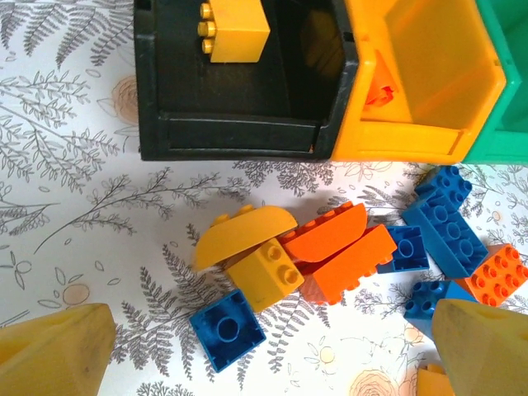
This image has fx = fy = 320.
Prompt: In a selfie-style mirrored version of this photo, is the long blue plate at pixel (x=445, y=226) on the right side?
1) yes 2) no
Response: 2

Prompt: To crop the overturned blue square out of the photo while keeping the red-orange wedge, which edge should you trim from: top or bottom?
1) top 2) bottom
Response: 2

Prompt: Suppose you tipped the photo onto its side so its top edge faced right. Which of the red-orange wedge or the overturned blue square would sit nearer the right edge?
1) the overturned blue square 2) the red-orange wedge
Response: 2

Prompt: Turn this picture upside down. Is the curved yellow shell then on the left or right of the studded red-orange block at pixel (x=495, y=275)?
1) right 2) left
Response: 1

